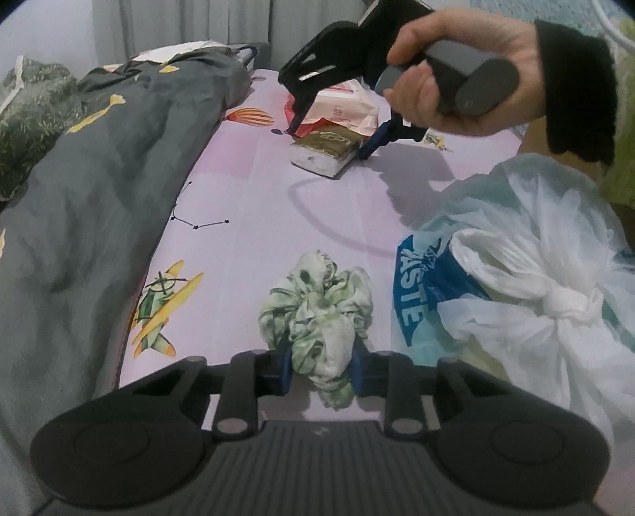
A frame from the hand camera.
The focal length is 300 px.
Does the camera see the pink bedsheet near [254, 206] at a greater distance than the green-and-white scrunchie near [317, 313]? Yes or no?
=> Yes.
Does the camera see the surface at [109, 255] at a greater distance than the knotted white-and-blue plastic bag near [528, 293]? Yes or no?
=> Yes.
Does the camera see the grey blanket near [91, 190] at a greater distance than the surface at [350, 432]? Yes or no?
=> Yes.
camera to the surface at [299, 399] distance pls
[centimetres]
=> Around 14.4 centimetres.
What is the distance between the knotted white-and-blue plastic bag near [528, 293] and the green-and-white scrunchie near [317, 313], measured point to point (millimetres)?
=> Around 106 millimetres.
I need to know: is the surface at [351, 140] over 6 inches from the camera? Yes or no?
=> Yes.
